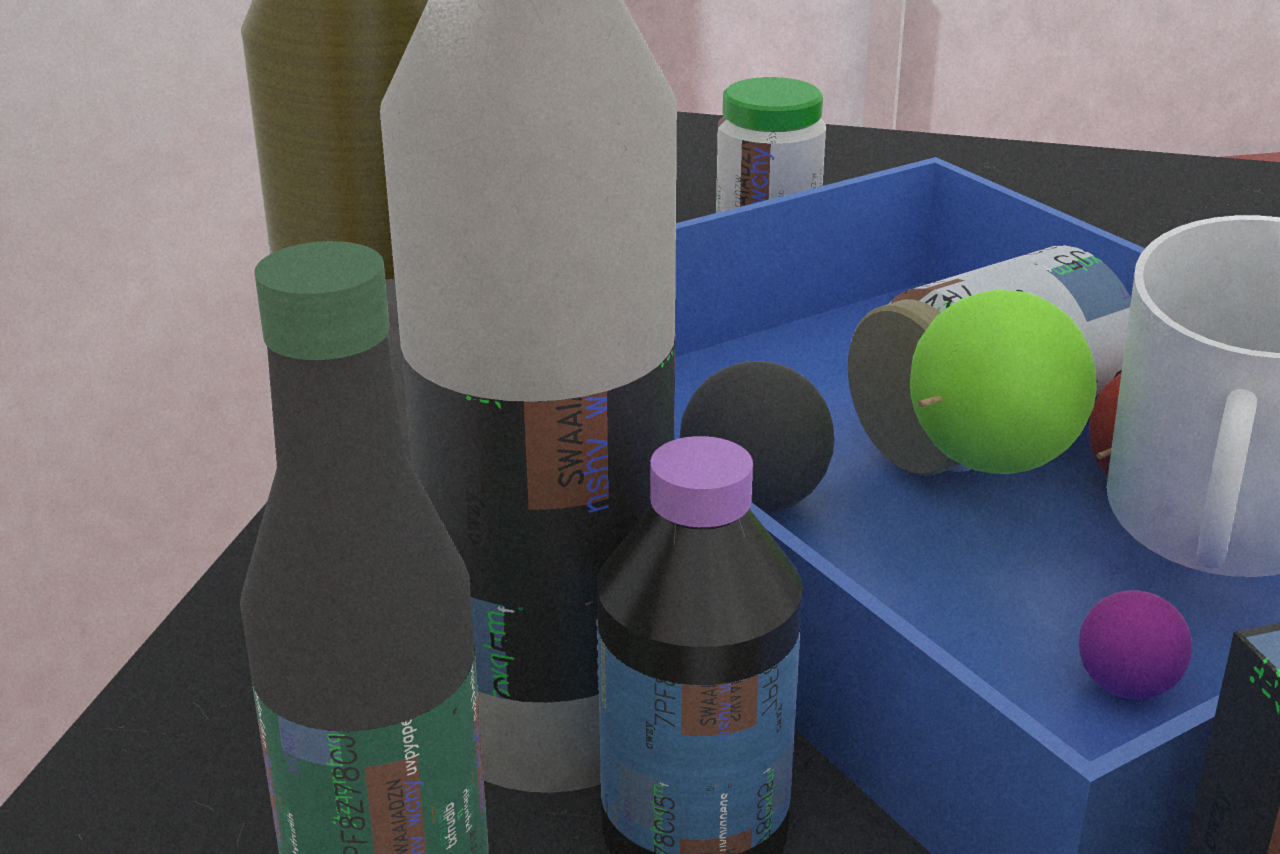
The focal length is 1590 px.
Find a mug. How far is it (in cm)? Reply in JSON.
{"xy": [1203, 399], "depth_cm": 55.7}
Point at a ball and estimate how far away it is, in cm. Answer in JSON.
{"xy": [1135, 645], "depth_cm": 56.6}
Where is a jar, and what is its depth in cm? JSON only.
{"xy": [769, 141], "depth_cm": 89.3}
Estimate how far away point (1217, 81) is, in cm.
355.0
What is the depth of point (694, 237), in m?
0.800
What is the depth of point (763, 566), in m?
0.470
